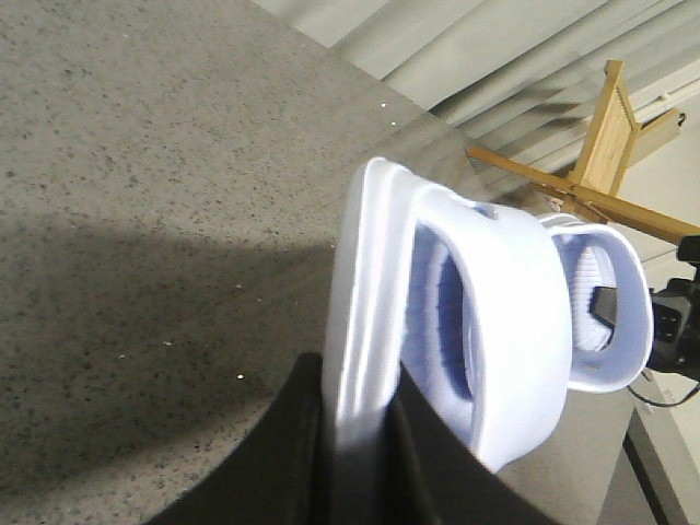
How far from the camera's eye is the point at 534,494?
1.882 ft

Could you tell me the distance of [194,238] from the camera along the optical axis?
0.317 m

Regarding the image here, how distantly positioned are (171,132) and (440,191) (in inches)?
9.82

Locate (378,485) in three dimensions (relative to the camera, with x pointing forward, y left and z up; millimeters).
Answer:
(89, -5, -40)

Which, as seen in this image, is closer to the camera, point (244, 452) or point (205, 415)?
point (244, 452)

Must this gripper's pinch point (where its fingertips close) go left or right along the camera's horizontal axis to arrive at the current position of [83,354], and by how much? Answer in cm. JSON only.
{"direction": "left", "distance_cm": 11.4}

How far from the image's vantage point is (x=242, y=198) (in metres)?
0.373

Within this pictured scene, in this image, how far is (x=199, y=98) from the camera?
38.0 cm

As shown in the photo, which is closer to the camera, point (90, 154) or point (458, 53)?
point (90, 154)

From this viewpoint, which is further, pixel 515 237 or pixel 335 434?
pixel 515 237

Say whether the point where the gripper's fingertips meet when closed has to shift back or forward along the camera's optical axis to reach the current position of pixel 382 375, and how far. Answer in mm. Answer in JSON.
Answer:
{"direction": "back", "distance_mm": 23}

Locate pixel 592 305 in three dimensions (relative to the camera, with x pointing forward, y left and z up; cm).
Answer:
(38.4, -17.1, -4.6)

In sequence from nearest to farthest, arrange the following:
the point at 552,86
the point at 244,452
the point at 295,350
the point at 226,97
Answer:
the point at 244,452 → the point at 295,350 → the point at 226,97 → the point at 552,86

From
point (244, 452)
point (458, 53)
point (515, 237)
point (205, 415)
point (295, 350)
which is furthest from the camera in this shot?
point (458, 53)

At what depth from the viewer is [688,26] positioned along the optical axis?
95.5 cm

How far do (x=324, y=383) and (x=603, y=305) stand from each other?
13.52 inches

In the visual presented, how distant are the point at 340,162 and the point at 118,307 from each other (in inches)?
12.14

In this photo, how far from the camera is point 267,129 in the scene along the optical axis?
1.438ft

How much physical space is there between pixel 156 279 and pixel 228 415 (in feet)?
0.263

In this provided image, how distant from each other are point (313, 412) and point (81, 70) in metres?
0.284

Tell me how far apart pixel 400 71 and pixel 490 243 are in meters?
0.665

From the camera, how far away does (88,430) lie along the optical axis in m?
0.221

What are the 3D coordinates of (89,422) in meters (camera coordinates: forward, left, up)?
(0.223, 0.107, -0.074)

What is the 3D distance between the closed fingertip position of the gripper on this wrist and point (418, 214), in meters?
0.043

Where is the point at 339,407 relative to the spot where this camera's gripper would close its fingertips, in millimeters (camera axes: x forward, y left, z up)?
(-27, 1, 6)

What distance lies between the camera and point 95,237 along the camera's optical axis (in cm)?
26.3

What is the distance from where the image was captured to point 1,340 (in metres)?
0.209
